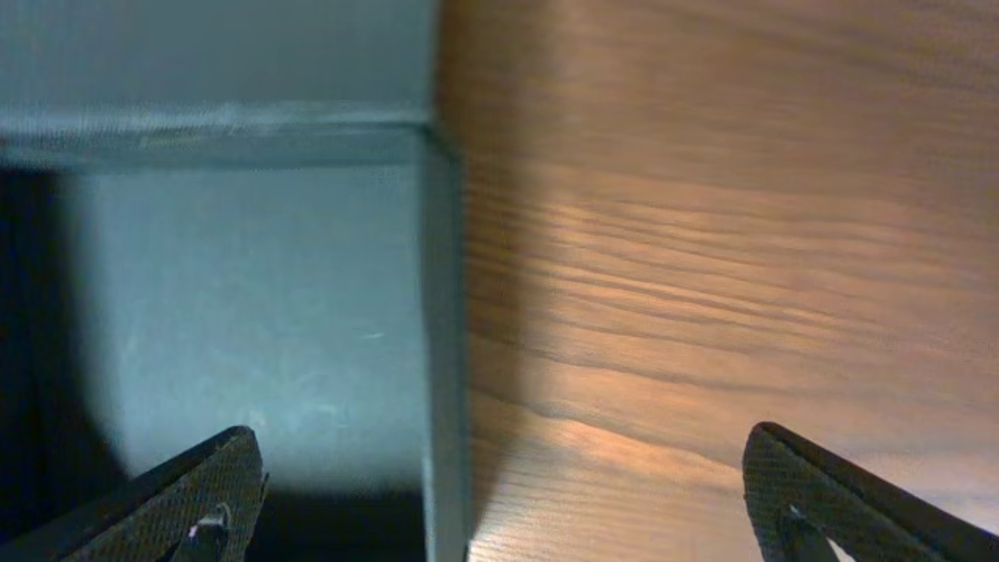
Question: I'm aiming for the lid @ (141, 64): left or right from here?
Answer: left

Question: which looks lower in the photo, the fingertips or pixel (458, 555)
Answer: pixel (458, 555)

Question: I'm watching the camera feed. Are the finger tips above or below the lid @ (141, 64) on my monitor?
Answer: below

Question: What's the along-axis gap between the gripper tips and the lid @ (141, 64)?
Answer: 7.5 cm

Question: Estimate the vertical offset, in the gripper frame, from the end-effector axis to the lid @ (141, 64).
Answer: up 6.7 cm

